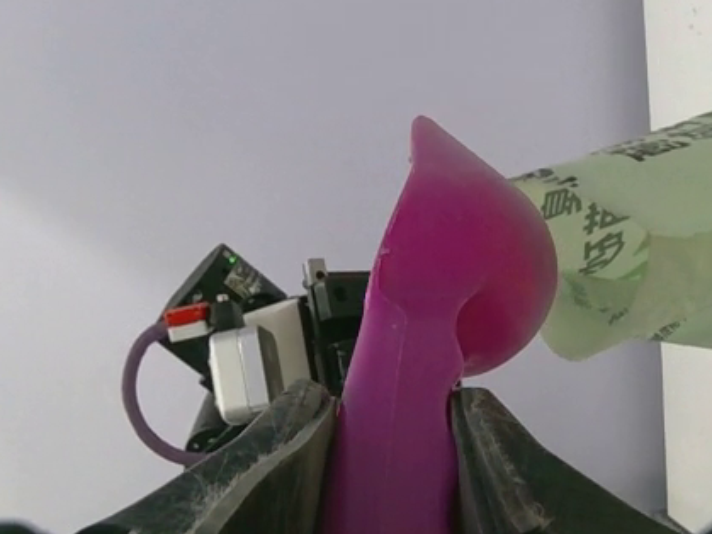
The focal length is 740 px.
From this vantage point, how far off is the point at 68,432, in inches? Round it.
Looks like 37 inches.

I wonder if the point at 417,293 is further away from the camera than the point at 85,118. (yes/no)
no

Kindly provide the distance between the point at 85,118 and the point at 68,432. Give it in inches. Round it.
About 16 inches.

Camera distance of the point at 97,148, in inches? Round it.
38 inches.

